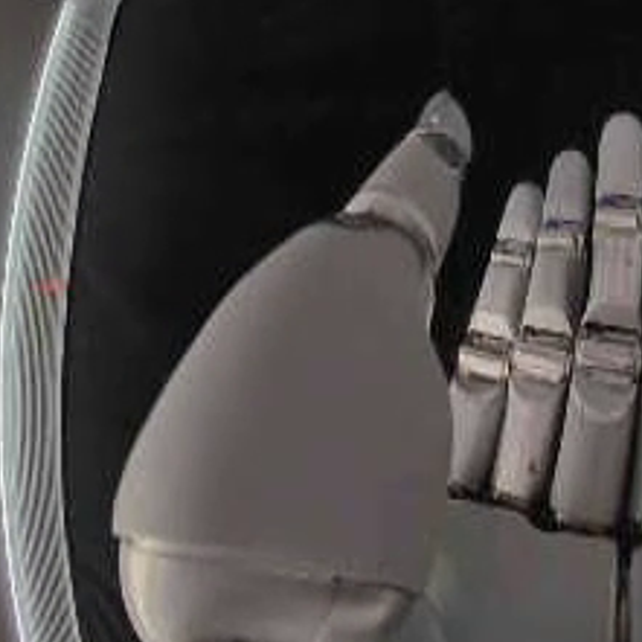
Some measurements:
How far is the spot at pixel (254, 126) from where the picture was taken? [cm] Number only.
82.9
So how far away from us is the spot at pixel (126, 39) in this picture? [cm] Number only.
119.5
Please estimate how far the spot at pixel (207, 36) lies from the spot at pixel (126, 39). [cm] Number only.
48.3
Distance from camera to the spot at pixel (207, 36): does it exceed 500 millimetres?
yes
